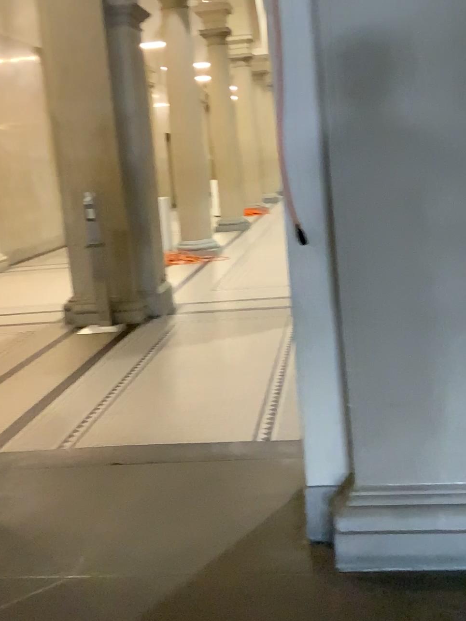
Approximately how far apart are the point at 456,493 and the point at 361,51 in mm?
1638

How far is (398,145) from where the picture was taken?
2680 millimetres

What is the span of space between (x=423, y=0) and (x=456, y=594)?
2.03 metres

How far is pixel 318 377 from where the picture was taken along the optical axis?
9.92 feet

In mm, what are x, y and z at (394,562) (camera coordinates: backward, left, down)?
(-2898, -590, 912)

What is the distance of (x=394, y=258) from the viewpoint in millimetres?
2764

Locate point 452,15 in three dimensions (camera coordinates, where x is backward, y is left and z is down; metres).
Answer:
(-2.56, -0.75, -1.01)

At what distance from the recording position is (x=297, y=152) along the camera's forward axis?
2873mm

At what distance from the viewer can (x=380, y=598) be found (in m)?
2.74

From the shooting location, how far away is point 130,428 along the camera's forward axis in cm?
459

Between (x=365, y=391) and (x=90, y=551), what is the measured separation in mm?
1318

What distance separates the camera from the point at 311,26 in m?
2.69

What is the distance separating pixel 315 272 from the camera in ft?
9.64

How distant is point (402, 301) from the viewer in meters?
2.79

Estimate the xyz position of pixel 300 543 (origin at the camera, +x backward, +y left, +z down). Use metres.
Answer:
(-3.15, -0.27, 0.92)

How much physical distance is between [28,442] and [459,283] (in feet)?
9.09

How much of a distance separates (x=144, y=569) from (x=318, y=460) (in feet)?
2.60
